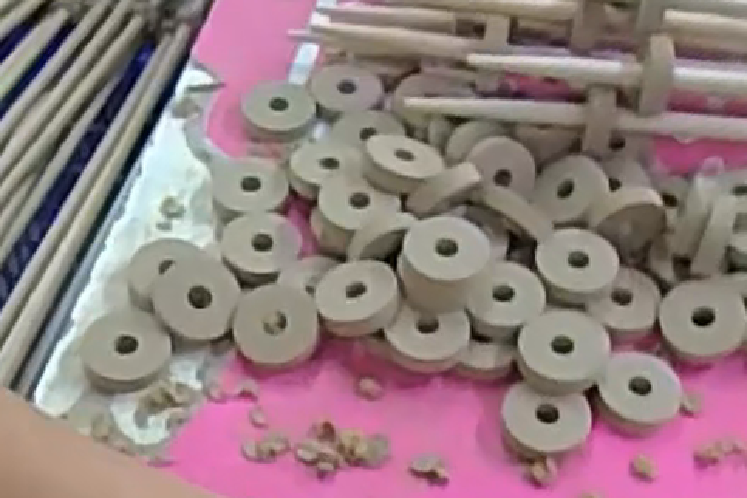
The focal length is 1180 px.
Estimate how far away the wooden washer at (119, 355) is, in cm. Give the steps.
Endpoints: (78, 349), (172, 349)
True size ≈ 3.9 cm
Size in the image = 172 - 78 = 94 px
Depth = focal length * true size / size in the image = 1180 * 3.9 / 94 = 49.0 cm
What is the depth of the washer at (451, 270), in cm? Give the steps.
Endpoints: (444, 214), (444, 313)
True size ≈ 4.1 cm
Size in the image = 313 - 214 = 99 px
Depth = focal length * true size / size in the image = 1180 * 4.1 / 99 = 48.9 cm
